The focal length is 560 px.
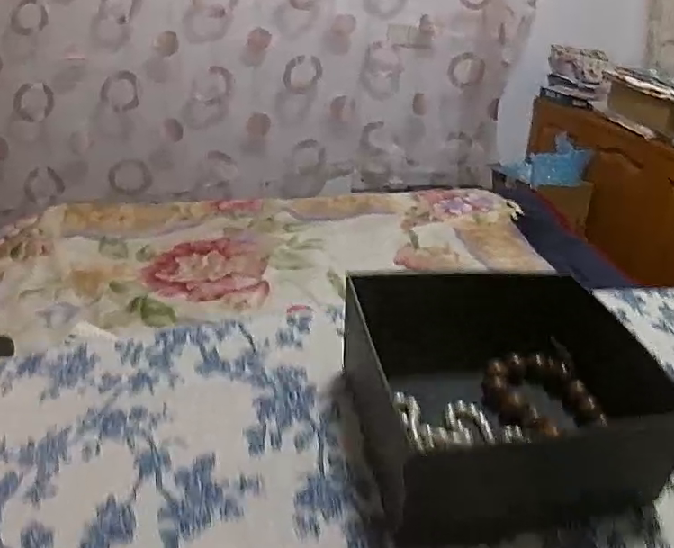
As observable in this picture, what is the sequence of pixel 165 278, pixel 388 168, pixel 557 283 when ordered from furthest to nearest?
pixel 388 168 > pixel 165 278 > pixel 557 283

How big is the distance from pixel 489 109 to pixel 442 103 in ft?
0.65

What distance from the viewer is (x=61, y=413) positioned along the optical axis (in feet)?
0.88

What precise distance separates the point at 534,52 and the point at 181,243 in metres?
1.68

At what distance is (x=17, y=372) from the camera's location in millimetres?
301

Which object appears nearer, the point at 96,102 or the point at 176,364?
the point at 176,364

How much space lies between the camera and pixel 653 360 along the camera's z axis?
8.51 inches

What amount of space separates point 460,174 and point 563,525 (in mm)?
2126

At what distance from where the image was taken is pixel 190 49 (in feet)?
5.92

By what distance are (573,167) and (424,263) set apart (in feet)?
3.52

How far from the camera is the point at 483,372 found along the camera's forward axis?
0.30 metres

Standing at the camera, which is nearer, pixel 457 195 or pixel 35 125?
pixel 457 195

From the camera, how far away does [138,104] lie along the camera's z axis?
1828 mm

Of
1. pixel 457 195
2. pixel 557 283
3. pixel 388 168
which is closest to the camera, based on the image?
pixel 557 283

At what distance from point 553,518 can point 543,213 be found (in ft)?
4.22

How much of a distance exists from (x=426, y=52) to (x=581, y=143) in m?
0.67

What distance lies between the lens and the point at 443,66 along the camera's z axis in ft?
6.61

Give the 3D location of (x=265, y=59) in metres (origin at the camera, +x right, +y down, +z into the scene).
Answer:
(-0.270, -0.782, 1.889)

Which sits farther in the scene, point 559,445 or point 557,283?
point 557,283

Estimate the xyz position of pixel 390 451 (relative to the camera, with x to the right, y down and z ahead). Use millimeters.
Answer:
(19, 63, 190)

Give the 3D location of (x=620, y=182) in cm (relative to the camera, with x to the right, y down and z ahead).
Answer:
(93.9, -36.2, 171.4)

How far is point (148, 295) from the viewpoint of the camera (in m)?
0.96

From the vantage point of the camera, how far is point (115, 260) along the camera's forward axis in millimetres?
1113
